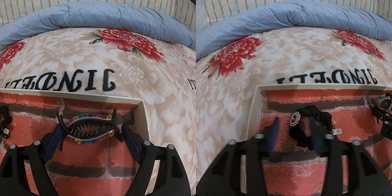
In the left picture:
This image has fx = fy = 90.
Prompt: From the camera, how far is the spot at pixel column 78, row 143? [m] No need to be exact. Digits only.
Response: 0.10

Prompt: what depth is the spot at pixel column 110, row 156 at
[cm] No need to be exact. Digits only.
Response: 11

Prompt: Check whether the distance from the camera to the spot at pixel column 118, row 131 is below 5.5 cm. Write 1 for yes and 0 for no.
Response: 0

